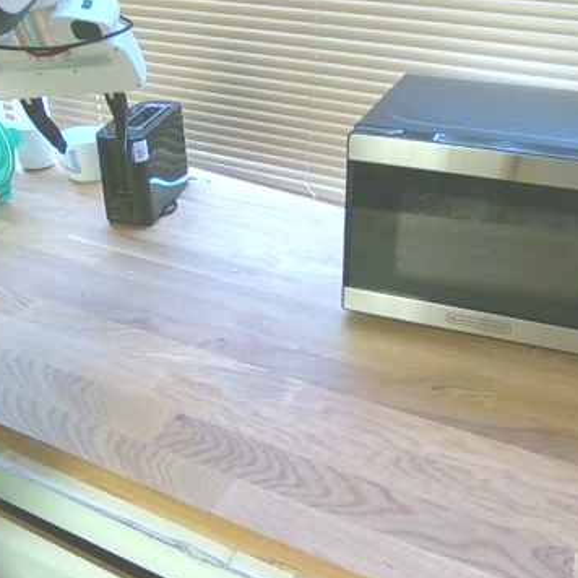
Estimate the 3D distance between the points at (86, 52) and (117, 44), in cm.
4.5
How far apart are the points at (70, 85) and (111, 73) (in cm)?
5.5
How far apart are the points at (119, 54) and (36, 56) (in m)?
0.094
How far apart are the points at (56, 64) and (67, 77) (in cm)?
1.9
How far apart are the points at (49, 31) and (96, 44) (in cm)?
5.1
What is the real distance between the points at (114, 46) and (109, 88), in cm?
6.5
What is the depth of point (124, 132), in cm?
84.9
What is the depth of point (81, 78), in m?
0.778
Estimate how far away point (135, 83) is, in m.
0.784
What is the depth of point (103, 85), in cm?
78.6
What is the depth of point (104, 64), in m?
0.765
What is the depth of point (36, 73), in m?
0.772
